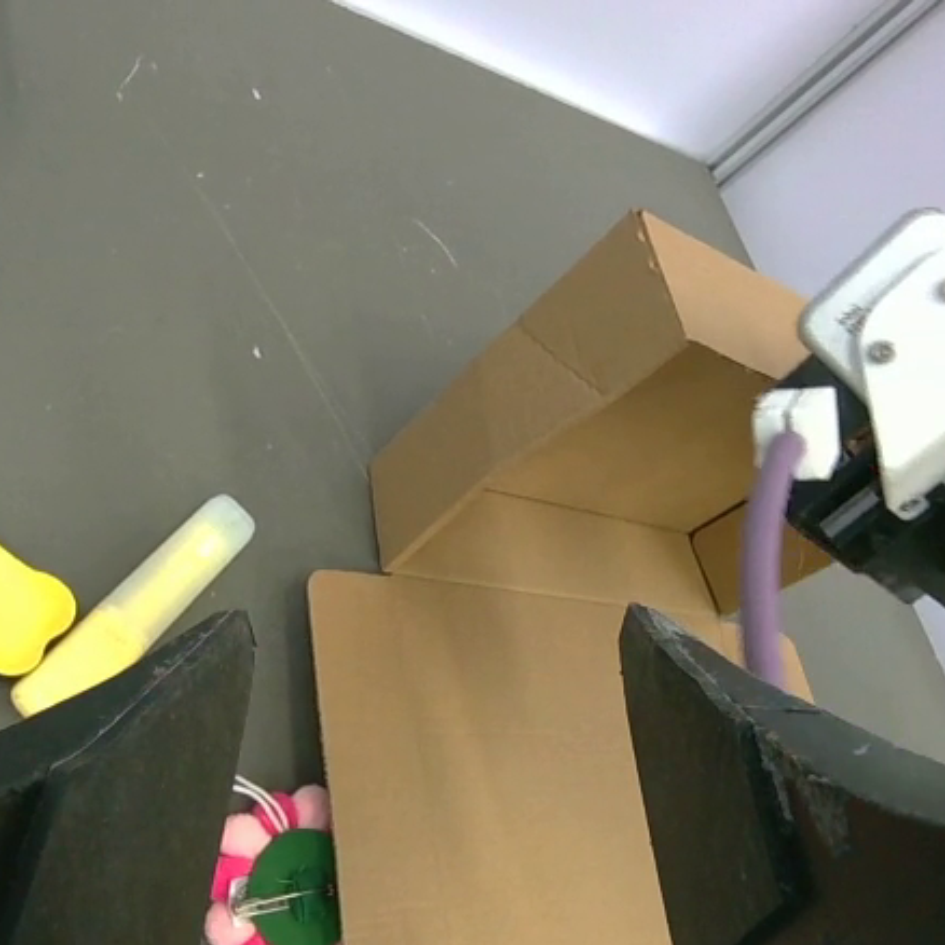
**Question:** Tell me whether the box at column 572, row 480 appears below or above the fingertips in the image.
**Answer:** above

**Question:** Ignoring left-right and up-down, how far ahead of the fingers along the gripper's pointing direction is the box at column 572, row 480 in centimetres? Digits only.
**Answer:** 23.4

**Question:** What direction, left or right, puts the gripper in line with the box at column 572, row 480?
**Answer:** right

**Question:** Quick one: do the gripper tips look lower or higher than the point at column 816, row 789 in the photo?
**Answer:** higher

